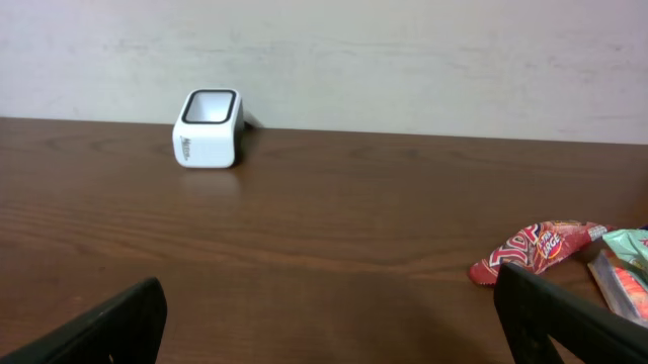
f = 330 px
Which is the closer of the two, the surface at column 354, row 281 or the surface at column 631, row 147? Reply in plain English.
Of the two, the surface at column 354, row 281 and the surface at column 631, row 147, the one nearest the camera is the surface at column 354, row 281.
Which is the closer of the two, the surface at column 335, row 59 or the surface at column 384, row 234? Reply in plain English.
Of the two, the surface at column 335, row 59 and the surface at column 384, row 234, the one nearest the camera is the surface at column 384, row 234.
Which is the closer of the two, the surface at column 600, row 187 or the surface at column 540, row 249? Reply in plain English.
Of the two, the surface at column 600, row 187 and the surface at column 540, row 249, the one nearest the camera is the surface at column 540, row 249.
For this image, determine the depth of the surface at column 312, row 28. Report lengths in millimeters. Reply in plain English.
The camera is separated from the surface at column 312, row 28 by 534 mm.
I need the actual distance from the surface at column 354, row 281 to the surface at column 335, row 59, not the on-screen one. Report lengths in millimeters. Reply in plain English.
Measured in 3D, the distance from the surface at column 354, row 281 to the surface at column 335, row 59 is 387 mm.
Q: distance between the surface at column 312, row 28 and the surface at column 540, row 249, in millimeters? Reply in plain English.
The actual distance between the surface at column 312, row 28 and the surface at column 540, row 249 is close to 445 mm.
